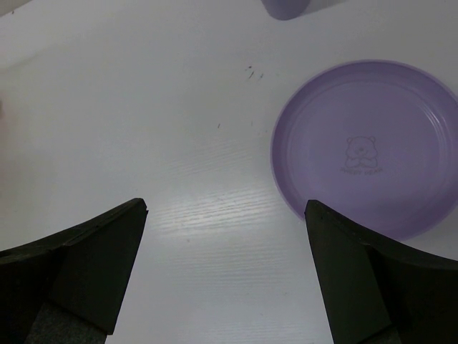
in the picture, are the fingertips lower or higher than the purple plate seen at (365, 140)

lower

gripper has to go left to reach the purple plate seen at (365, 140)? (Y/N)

N

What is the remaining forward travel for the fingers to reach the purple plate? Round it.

15 centimeters

